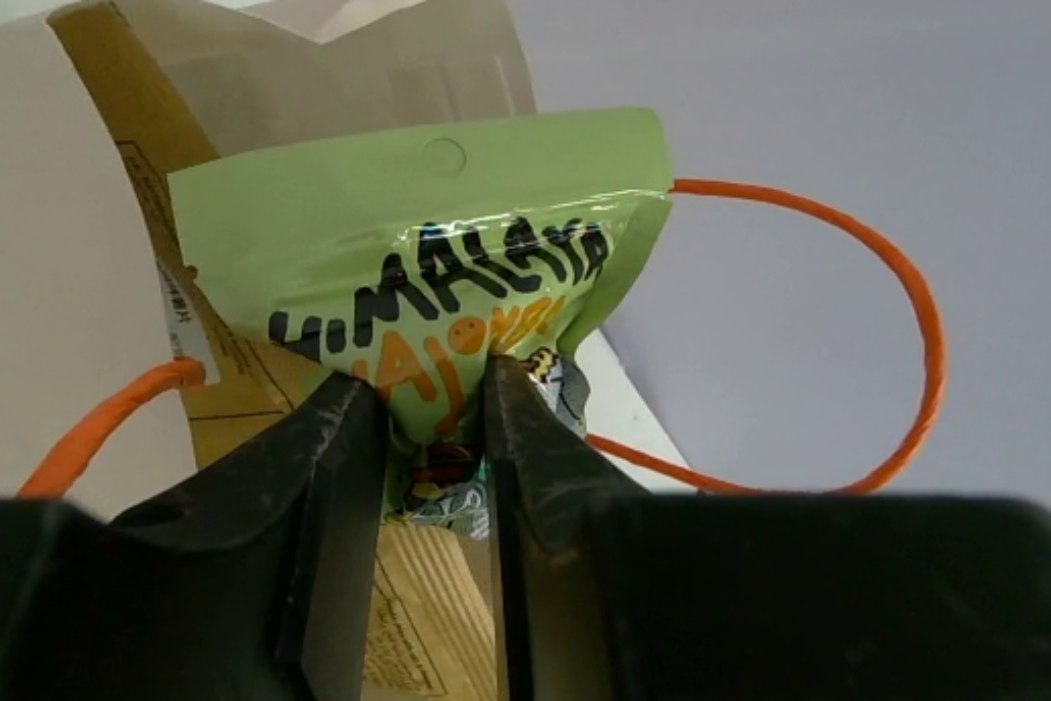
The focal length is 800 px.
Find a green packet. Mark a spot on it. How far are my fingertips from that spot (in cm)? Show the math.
Where the fingertips would meet: pixel (436, 369), depth ~ 14.9 cm
Green packet: pixel (402, 255), depth ~ 13.2 cm
Forward = object depth - fingertip depth = 13.2 - 14.9 = -1.7 cm
Right of the fingertips ~ -0.5 cm
Down from the fingertips ~ -2.1 cm
Total distance = sqrt(forward**2 + right**2 + down**2) = sqrt((-1.7)**2 + (-0.5)**2 + (-2.1)**2) = 2.7 cm
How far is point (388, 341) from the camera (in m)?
0.13
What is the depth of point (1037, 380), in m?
0.52
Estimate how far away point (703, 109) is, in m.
0.47
